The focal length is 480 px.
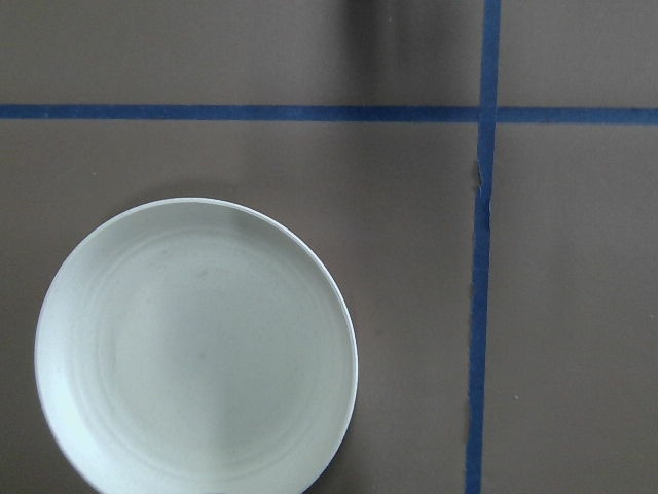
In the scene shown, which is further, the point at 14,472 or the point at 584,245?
the point at 14,472

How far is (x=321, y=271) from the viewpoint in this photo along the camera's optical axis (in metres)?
0.29

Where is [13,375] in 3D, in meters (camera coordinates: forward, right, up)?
(0.334, -0.223, -0.092)

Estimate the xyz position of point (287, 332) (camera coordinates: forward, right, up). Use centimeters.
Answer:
(30.9, -2.8, -5.7)

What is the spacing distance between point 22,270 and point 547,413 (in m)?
0.36

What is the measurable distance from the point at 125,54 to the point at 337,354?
0.24 m

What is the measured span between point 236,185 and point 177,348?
11.5cm

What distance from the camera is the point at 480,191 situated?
0.30 metres

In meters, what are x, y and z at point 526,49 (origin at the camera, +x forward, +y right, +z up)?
(0.291, 0.121, 0.120)

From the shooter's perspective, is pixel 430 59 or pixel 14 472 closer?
pixel 430 59

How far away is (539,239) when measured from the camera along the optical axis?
296 millimetres

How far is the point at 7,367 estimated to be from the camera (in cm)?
33.5

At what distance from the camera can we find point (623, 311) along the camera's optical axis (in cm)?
29.3

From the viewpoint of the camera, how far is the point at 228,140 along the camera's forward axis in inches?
12.24

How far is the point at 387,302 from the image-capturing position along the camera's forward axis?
1.007 feet

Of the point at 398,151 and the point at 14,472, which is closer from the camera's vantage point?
the point at 398,151

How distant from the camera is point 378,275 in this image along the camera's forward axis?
30.7cm

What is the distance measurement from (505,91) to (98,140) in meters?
0.27

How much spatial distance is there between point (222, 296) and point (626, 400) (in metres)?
0.26

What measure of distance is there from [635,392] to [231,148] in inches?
11.75

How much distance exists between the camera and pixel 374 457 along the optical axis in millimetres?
313
